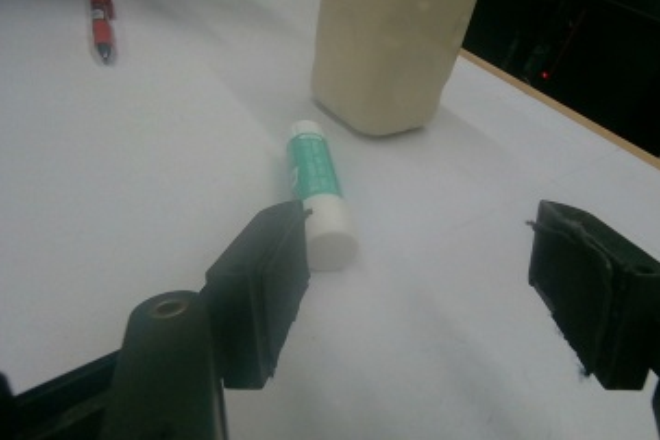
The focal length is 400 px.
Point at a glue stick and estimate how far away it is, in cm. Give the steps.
Pixel: (331, 243)
Edges: (298, 199), (338, 191)
Size in the image = sqrt((338 - 298)^2 + (199 - 191)^2) = 41 px
Real size: about 1.9 cm
Distance = focal length * real size / size in the image = 400 * 1.9 / 41 = 18.5 cm
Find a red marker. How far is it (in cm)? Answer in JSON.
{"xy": [100, 19], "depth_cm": 30.4}
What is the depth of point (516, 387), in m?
0.16
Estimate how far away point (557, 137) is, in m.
0.38
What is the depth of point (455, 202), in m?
0.25
